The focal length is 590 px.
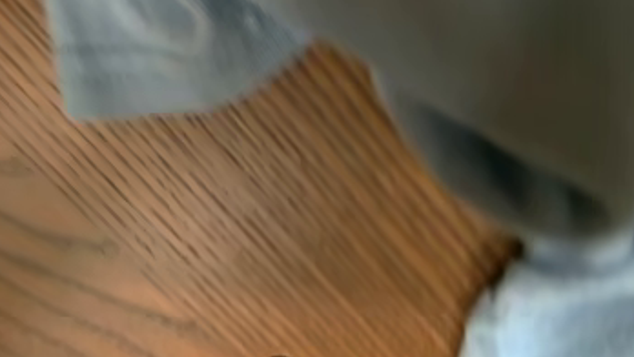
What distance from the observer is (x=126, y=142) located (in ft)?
0.471

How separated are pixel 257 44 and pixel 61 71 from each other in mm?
48

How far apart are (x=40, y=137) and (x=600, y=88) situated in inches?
5.08

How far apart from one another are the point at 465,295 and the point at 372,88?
0.199 feet

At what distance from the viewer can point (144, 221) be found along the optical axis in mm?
153

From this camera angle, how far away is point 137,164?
5.74 inches

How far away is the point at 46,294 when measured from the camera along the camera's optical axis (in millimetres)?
166

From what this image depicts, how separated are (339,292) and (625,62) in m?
0.086

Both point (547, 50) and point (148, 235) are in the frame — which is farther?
point (148, 235)

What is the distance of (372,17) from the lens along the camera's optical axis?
0.124 m

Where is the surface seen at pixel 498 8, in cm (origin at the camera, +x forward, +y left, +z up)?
(12.1, -3.7, 3.5)

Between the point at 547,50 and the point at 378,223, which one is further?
the point at 378,223

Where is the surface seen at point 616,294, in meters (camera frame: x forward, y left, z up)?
(0.147, -0.074, -0.029)

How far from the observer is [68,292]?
6.49 inches

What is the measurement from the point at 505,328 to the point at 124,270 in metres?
0.103

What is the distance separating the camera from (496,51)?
124 mm

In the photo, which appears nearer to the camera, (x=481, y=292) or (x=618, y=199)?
(x=618, y=199)

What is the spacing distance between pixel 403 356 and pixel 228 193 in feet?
0.219

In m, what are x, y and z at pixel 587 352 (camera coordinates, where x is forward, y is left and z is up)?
(0.157, -0.071, -0.046)

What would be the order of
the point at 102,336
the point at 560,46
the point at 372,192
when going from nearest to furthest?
the point at 560,46, the point at 372,192, the point at 102,336

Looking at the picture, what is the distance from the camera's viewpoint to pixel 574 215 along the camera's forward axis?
0.444ft

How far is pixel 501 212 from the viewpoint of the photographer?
0.137 metres

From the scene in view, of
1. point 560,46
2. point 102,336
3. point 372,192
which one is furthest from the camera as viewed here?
point 102,336
